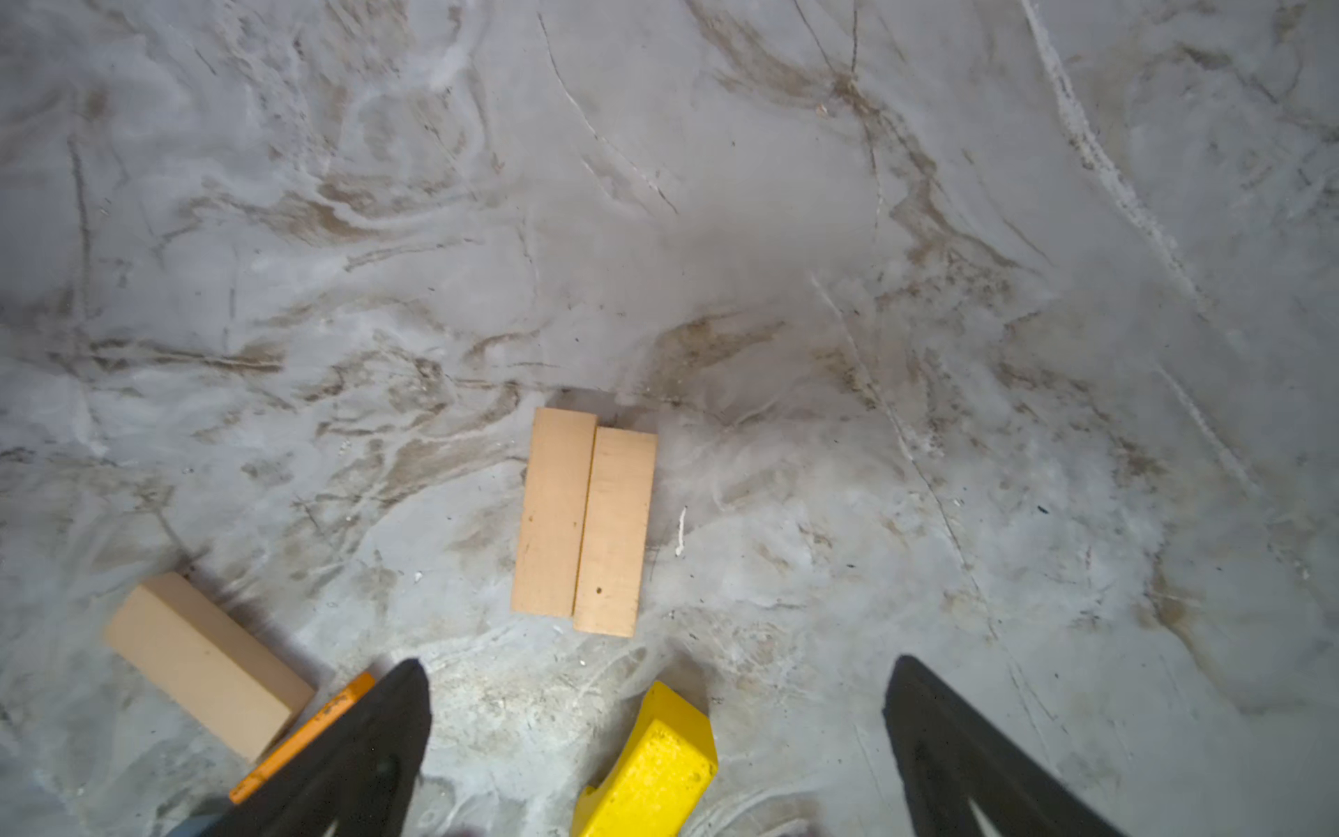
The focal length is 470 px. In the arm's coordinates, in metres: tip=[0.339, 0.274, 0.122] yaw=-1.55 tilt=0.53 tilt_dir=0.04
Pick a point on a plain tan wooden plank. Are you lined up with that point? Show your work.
Plain tan wooden plank: at (625, 451)
Spot straight below the gripper: (656, 563)
Offset right in the image ≈ -0.012 m
Offset up in the image ≈ 0.044 m
Image right, in the arm's axes = (cos(yaw), sin(yaw)) = (cos(-1.55), sin(-1.55)) = (0.021, -1.000)
Image up, in the arm's axes = (-sin(yaw), cos(yaw)) = (1.000, 0.021)
Move = offset right · image right + offset up · image up = -0.012 · (0.021, -1.000) + 0.044 · (1.000, 0.021) = (0.044, 0.013) m
Goal = tip + move = (0.339, 0.274) + (0.044, 0.013) = (0.383, 0.287) m
Length of the move = √(0.044² + 0.013²) = 0.046 m
Lined up (within 0.02 m)? 0.046 ≥ 0.02, so no
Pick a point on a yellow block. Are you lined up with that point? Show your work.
Yellow block: at (644, 803)
Spot straight below the gripper: (656, 563)
Offset right in the image ≈ -0.005 m
Offset up in the image ≈ -0.073 m
Image right, in the arm's axes = (cos(yaw), sin(yaw)) = (cos(-1.55), sin(-1.55)) = (0.021, -1.000)
Image up, in the arm's axes = (-sin(yaw), cos(yaw)) = (1.000, 0.021)
Move = offset right · image right + offset up · image up = -0.005 · (0.021, -1.000) + (-0.073) · (1.000, 0.021) = (-0.073, 0.003) m
Goal = tip + move = (0.339, 0.274) + (-0.073, 0.003) = (0.266, 0.277) m
Length of the move = √((-0.073)² + 0.003²) = 0.073 m
Lined up (within 0.02 m)? 0.073 ≥ 0.02, so no
